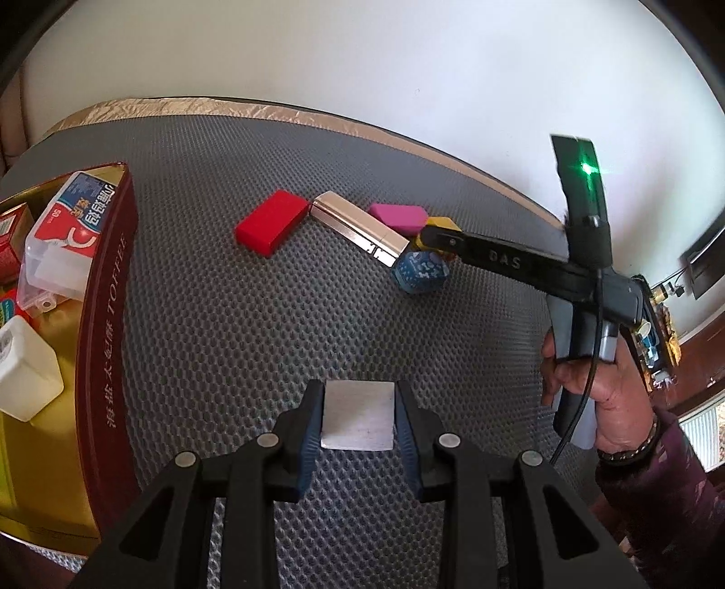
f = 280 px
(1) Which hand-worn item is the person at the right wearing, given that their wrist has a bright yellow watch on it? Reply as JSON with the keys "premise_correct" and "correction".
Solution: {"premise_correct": false, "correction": "There is no bright yellow watch; the wrist has a dark bracelet or band."}
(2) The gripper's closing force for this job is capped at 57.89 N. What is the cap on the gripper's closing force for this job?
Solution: 57.89 N
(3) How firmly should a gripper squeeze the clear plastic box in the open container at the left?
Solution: Gently, to avoid crushing it
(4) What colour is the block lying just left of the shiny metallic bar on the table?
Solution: Red
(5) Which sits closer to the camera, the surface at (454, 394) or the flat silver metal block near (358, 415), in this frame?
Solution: the flat silver metal block near (358, 415)
